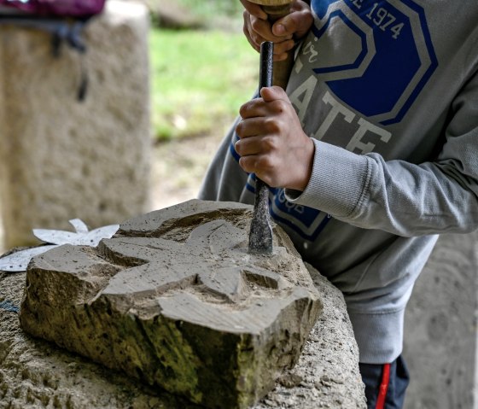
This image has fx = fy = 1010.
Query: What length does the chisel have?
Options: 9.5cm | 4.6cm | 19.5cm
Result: 19.5cm
